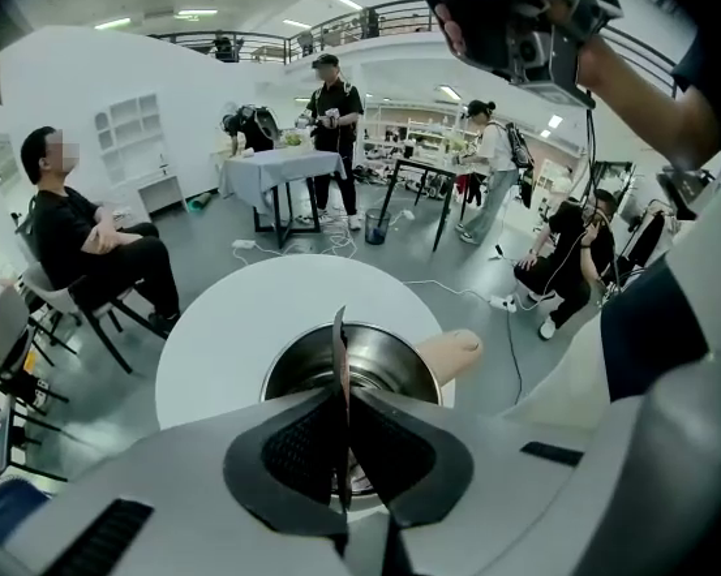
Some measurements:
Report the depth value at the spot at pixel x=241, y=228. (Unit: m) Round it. 2.18 meters
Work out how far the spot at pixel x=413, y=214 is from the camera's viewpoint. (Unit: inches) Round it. 108 inches
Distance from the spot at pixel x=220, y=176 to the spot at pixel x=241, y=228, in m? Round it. 0.72 meters
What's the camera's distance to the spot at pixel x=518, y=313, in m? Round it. 1.52 meters
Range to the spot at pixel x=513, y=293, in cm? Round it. 170 centimeters
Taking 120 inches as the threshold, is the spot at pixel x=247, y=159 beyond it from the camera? no
